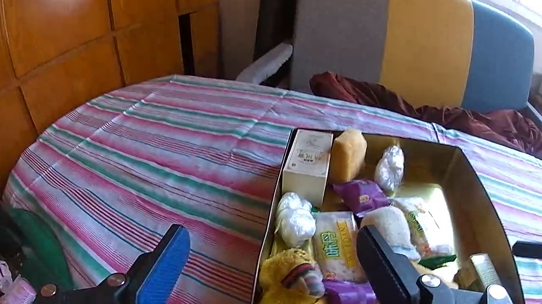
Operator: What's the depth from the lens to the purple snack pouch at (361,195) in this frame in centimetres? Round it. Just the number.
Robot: 29
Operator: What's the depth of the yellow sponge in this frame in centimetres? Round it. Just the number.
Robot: 31
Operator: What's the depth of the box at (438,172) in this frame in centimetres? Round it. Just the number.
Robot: 36
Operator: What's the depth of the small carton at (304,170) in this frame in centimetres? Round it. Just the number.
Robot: 30
